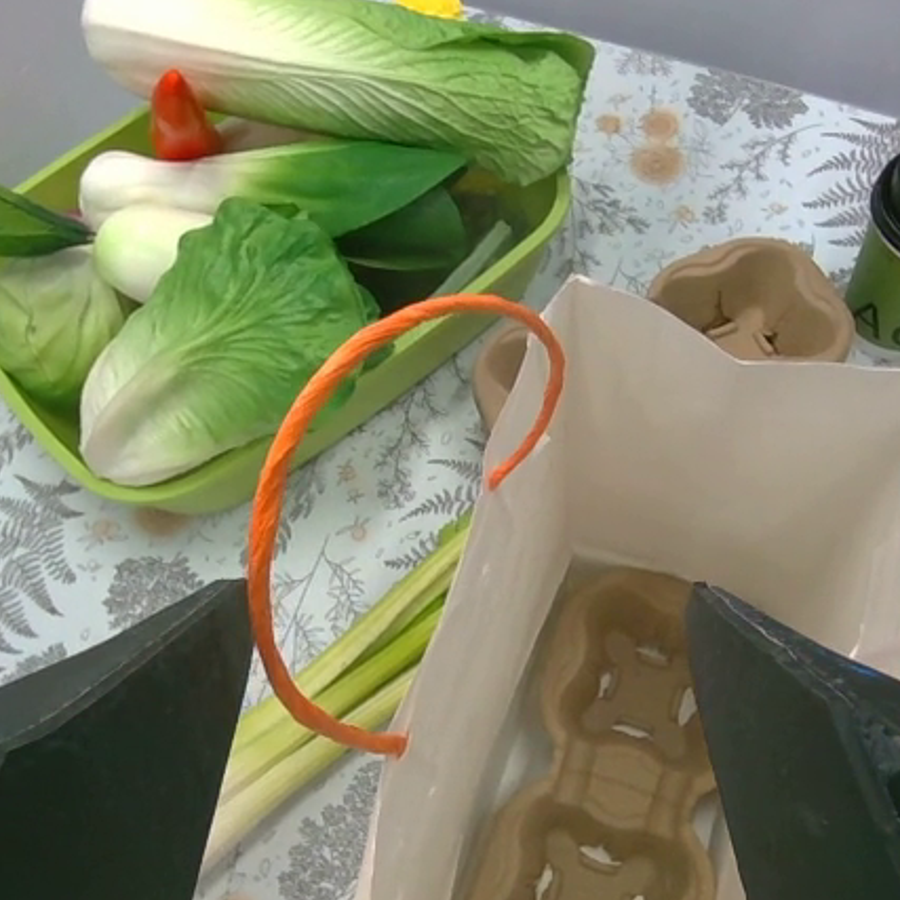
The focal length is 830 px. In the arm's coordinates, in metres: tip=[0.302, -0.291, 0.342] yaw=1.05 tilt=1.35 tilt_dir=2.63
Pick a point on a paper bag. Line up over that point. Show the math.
Paper bag: pixel (785, 452)
Spot straight below the gripper: (516, 807)
Error right in the image: about 0.094 m
Error up in the image: about 0.084 m
Image right, in the arm's axes = (cos(yaw), sin(yaw)) = (cos(1.05), sin(1.05)) = (0.498, 0.867)
Image up, in the arm's axes = (-sin(yaw), cos(yaw)) = (-0.867, 0.498)
Move = error right * image right + error up * image up = 0.094 * (0.498, 0.867) + 0.084 * (-0.867, 0.498) = (-0.026, 0.123) m
Target = tip + move = (0.302, -0.291) + (-0.026, 0.123) = (0.276, -0.168) m
Length of the move = sqrt((-0.026)^2 + 0.123^2) = 0.126 m
Lined up before the move (within 0.02 m)? 0.126 >= 0.02, so no
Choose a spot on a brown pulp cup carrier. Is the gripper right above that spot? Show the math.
Brown pulp cup carrier: pixel (593, 875)
Spot straight below the gripper: (516, 807)
Error right in the image: about 0.037 m
Error up in the image: about -0.030 m
Image right, in the arm's axes = (cos(yaw), sin(yaw)) = (cos(1.05), sin(1.05)) = (0.498, 0.867)
Image up, in the arm's axes = (-sin(yaw), cos(yaw)) = (-0.867, 0.498)
Move = error right * image right + error up * image up = 0.037 * (0.498, 0.867) + (-0.030) * (-0.867, 0.498) = (0.044, 0.017) m
Target = tip + move = (0.302, -0.291) + (0.044, 0.017) = (0.346, -0.274) m
Length of the move = sqrt(0.044^2 + 0.017^2) = 0.047 m
Lined up (within 0.02 m)? 0.047 >= 0.02, so no
